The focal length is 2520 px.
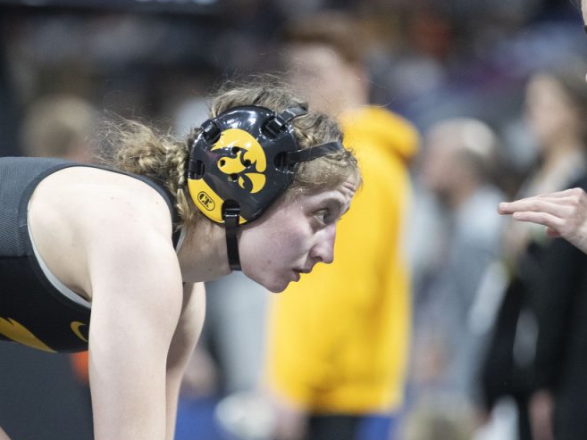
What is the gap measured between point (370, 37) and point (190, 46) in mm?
1680

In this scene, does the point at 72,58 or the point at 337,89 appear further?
the point at 72,58

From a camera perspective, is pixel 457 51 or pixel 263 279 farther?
pixel 457 51

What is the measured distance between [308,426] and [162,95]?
10741mm

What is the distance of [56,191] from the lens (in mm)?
5192

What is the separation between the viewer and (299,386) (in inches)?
367

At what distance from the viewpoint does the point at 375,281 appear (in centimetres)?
943

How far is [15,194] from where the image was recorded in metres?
5.28

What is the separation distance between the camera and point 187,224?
549 cm

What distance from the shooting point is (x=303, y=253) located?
559 cm

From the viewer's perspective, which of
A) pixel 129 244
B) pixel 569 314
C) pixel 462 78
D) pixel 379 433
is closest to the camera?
pixel 129 244

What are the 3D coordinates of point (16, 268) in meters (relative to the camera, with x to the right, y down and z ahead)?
(-0.57, 0.10, 5.16)

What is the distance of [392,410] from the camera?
385 inches

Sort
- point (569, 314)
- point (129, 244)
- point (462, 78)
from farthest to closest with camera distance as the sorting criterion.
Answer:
point (462, 78), point (569, 314), point (129, 244)

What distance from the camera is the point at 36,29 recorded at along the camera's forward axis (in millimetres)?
20592

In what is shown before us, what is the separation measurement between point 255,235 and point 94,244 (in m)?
0.71

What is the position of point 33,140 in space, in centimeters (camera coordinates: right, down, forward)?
(-105, -32, 1018)

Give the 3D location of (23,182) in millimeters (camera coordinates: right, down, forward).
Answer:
(-570, -79, 5308)

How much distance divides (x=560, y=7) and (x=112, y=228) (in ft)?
47.6

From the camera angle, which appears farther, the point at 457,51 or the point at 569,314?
the point at 457,51

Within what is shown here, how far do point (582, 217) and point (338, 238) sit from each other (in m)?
3.89

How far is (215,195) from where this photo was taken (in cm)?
543

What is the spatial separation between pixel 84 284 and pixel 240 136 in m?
0.55
